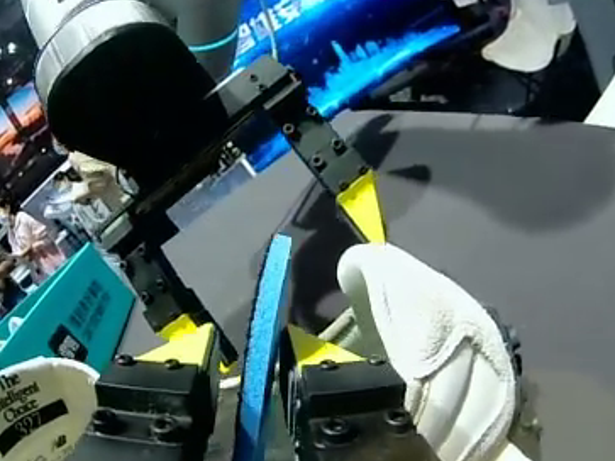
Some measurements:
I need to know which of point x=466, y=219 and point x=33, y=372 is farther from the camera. point x=466, y=219
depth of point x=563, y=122 11.2 inches
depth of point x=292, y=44 75.6 inches
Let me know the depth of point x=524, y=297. 7.5 inches
